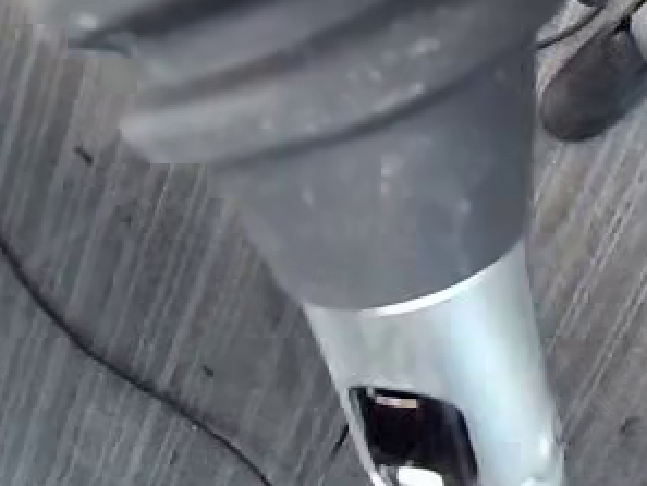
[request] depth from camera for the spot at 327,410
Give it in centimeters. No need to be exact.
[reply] 73 cm
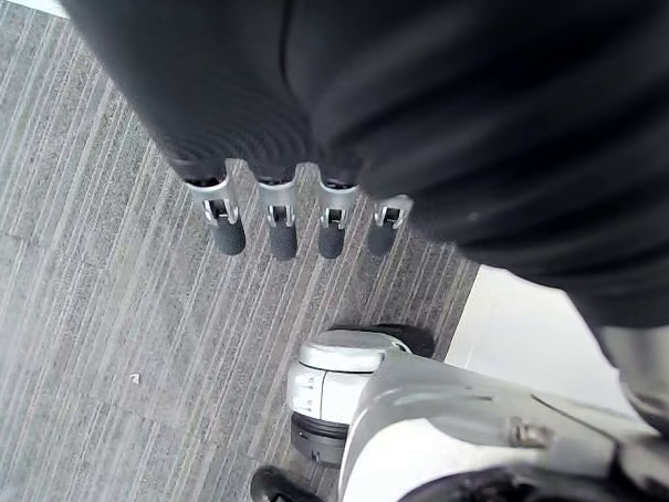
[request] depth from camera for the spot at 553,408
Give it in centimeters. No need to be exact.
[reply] 12 cm
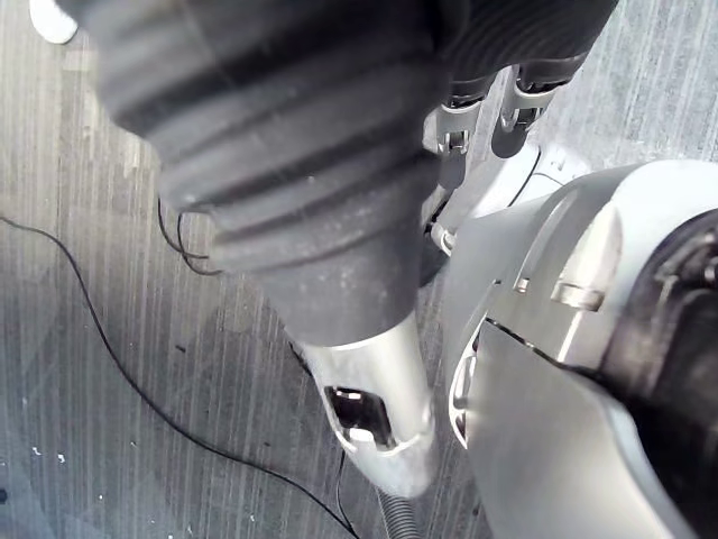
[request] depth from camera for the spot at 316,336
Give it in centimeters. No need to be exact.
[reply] 7 cm
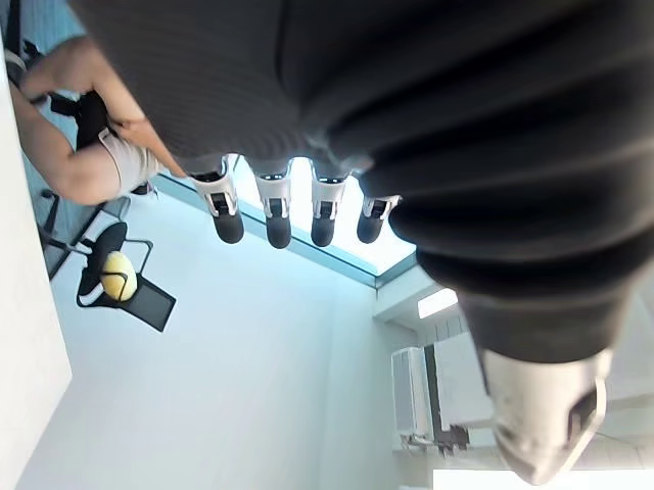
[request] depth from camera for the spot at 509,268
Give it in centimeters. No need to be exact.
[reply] 7 cm
